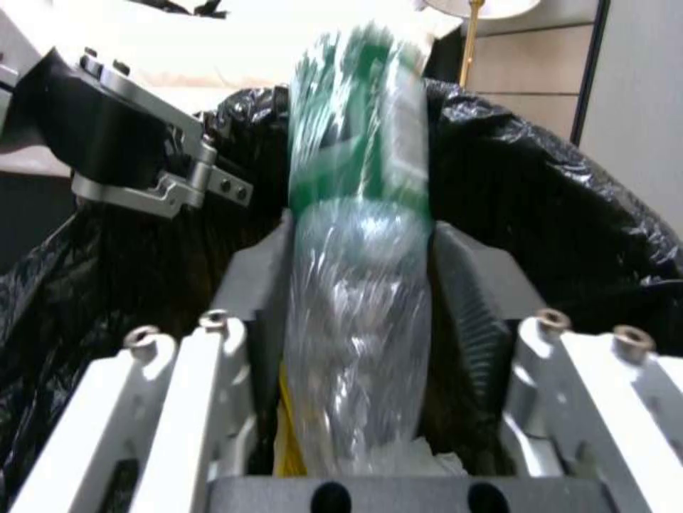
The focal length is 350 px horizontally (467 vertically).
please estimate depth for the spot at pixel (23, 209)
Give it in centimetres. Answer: 52.3 centimetres
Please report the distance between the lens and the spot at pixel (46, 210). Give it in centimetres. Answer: 53.9 centimetres
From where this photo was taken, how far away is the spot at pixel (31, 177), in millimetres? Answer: 513 millimetres
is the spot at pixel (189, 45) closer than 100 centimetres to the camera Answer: Yes
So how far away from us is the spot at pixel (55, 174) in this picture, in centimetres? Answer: 53.2 centimetres
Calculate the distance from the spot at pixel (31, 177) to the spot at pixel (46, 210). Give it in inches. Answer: 1.7 inches
